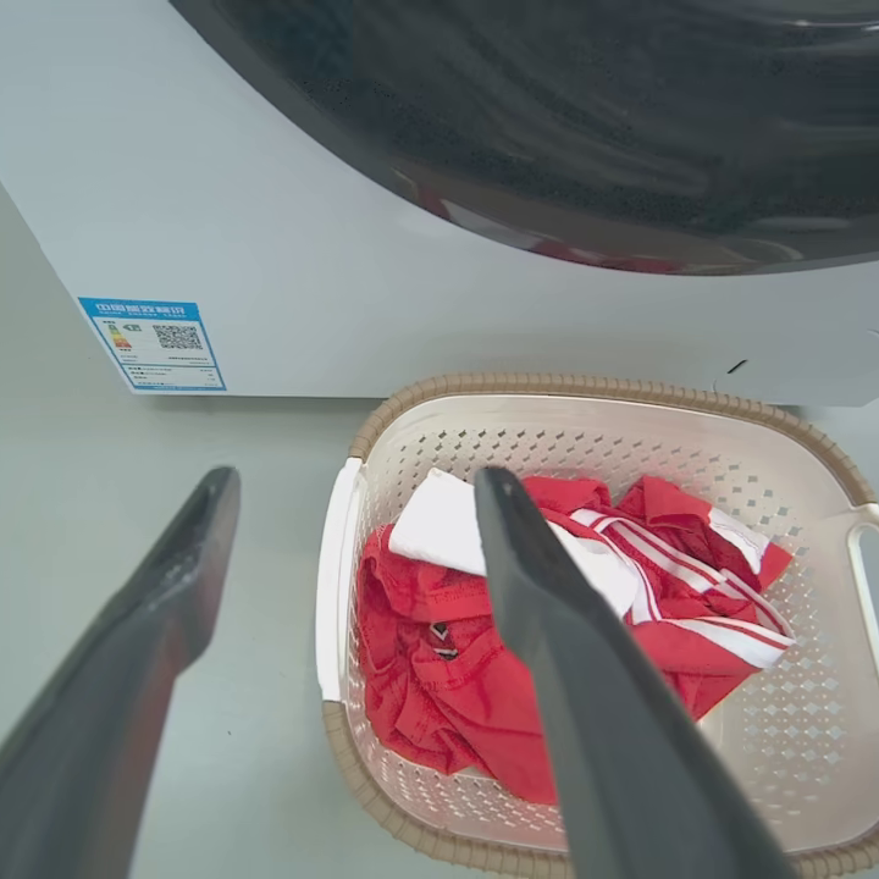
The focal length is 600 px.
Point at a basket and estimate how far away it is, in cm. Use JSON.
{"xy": [827, 752], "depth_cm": 31.0}
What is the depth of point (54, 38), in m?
0.22
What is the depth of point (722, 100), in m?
0.21
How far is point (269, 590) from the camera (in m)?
0.44
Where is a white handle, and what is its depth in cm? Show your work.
Location: (333, 581)
Edges: (323, 698), (350, 458)
Apparent span = sqrt((350 - 323)**2 + (698 - 458)**2) = 242 px
Real span ~ 11.8 cm
Distance = focal length * real span / apparent span = 600 * 11.8 / 242 = 29.3 cm
